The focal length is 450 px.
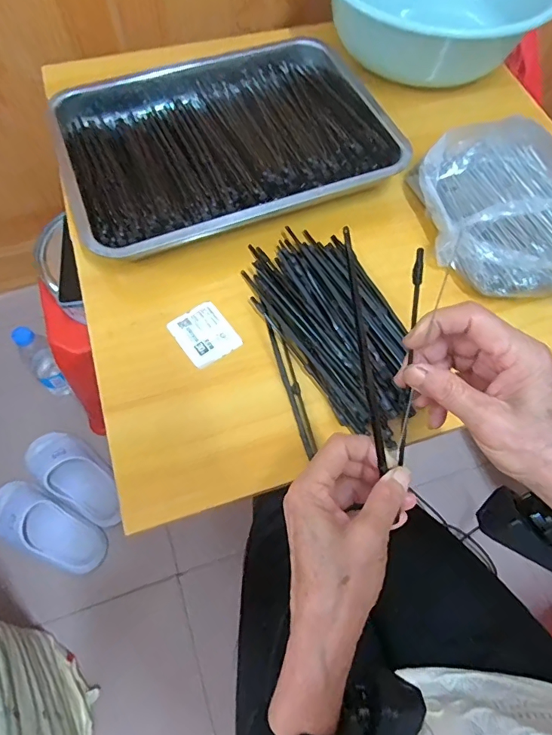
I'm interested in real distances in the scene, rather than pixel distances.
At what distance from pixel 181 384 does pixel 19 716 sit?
1.686 feet

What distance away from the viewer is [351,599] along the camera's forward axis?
237 mm

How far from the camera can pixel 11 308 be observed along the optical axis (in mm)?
1030

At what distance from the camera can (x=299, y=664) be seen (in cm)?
23.6

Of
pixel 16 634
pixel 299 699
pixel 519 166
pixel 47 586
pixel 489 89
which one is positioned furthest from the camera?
pixel 47 586

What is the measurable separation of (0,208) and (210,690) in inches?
36.06

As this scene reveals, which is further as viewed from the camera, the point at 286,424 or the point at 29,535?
the point at 29,535

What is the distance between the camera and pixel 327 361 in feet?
1.30

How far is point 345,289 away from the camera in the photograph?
1.415 feet

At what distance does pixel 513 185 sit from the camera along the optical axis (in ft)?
1.54

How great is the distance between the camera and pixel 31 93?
26.71 inches

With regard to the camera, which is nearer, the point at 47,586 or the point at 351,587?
the point at 351,587

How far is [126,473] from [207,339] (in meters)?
0.14

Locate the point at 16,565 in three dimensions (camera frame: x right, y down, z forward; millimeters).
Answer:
(-444, 339, 776)

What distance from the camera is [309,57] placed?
554 mm

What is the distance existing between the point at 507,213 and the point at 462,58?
253 mm

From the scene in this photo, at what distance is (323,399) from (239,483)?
102 millimetres

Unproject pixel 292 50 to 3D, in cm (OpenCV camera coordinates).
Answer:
(2.1, -38.8, 55.6)

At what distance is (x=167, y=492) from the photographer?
0.36 meters

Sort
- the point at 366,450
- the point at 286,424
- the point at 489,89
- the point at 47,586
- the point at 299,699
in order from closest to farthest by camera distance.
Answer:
the point at 299,699, the point at 366,450, the point at 286,424, the point at 489,89, the point at 47,586

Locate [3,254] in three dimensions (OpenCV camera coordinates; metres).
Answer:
(-0.556, -0.230, 0.925)

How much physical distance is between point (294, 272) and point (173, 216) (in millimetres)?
132
